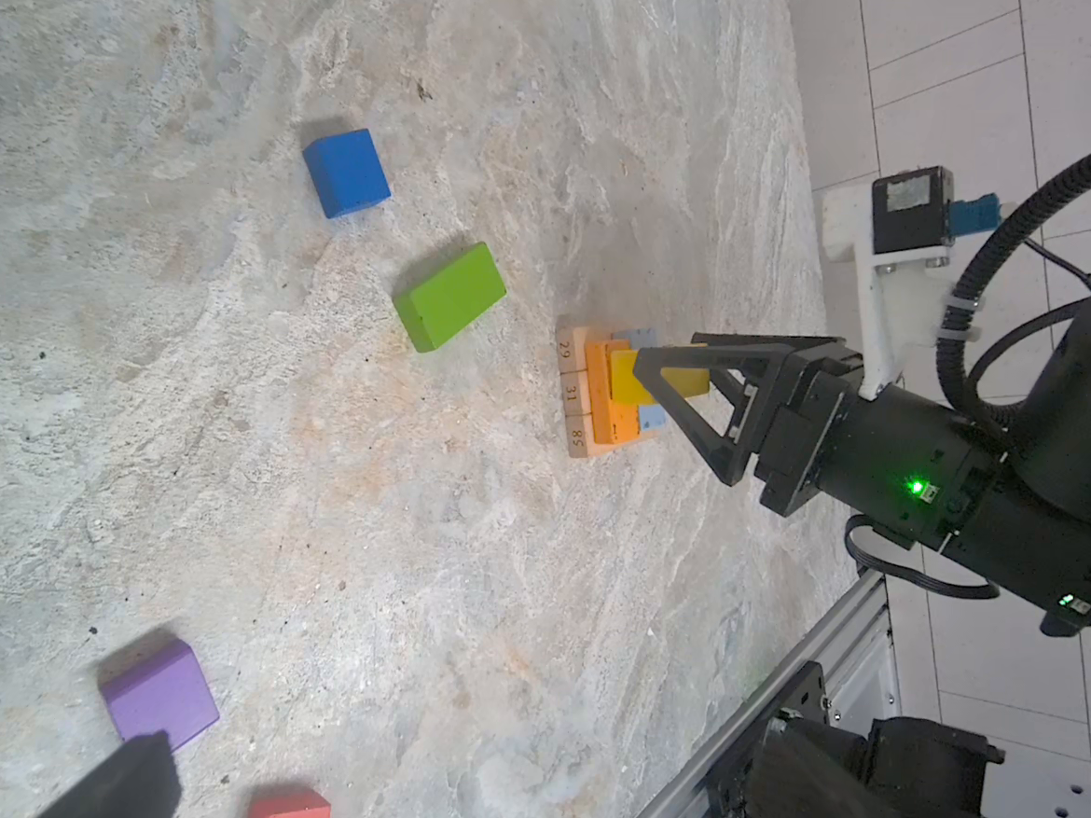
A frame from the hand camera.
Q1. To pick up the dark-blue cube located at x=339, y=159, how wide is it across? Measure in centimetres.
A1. I'd say 3.1 centimetres.

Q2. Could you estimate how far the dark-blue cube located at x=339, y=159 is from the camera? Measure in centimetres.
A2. Close to 28.0 centimetres.

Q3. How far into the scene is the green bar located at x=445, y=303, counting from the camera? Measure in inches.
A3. Close to 12.4 inches.

